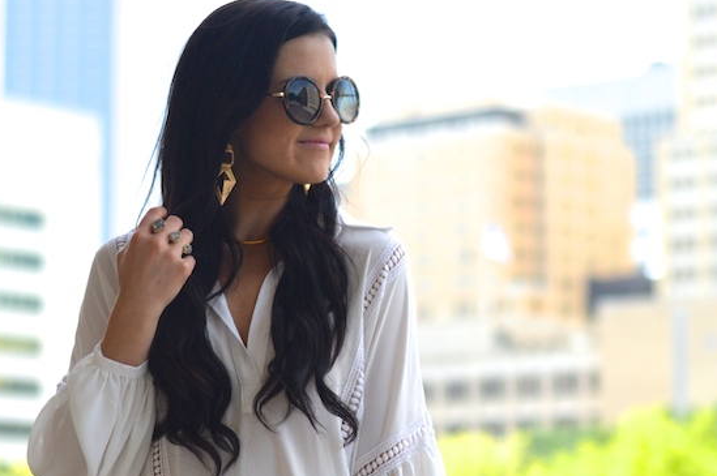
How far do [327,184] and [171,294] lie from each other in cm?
37

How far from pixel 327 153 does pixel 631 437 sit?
102 ft

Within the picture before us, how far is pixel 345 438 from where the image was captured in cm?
274

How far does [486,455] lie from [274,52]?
39331 millimetres

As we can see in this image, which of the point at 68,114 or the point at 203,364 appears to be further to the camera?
the point at 68,114

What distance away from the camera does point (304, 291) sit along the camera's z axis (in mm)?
2794

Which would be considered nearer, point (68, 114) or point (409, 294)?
point (409, 294)

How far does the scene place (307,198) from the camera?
2924mm

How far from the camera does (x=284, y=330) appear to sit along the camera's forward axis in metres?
2.75

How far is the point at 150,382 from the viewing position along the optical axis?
2.78m

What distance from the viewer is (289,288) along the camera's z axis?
9.20ft

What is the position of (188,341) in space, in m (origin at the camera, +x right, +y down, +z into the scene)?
(-0.25, 0.15, 2.77)

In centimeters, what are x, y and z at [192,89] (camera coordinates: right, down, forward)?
(-26, -23, 292)

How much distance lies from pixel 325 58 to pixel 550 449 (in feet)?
215

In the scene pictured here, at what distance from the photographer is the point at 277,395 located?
2740 mm

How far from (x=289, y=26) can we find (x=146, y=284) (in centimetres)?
47

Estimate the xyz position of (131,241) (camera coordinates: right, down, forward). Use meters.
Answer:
(-0.33, 0.01, 2.74)

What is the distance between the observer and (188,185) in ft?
9.54

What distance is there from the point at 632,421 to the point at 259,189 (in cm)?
3179

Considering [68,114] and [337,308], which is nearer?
[337,308]

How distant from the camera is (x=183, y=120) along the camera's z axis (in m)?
2.93
